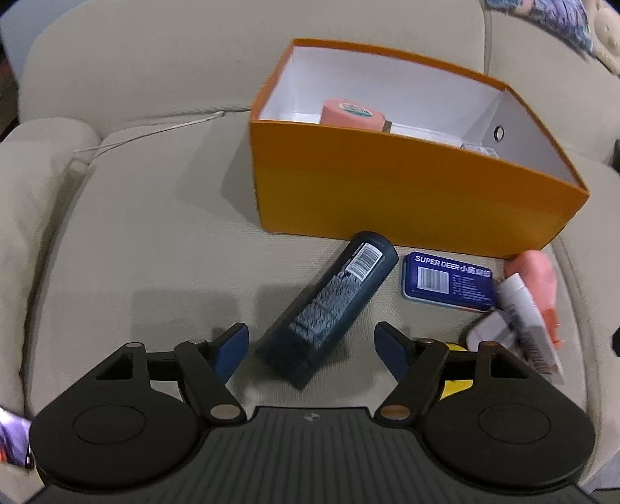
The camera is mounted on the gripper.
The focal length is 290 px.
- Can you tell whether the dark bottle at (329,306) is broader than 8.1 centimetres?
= no
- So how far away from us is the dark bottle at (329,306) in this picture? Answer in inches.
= 7.7
